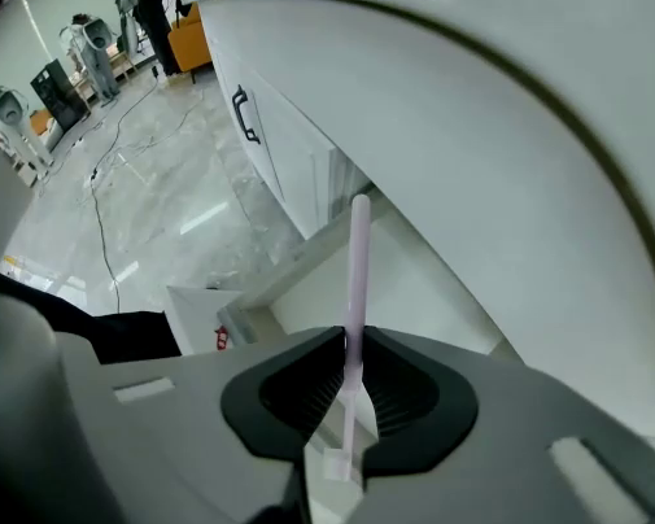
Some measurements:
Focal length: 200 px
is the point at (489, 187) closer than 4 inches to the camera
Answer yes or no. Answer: Yes.
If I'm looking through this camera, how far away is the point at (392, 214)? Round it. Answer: 9 inches.
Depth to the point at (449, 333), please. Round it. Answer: 8 inches.
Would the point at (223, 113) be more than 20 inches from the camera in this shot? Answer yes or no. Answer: Yes.
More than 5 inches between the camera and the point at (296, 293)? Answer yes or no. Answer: Yes.
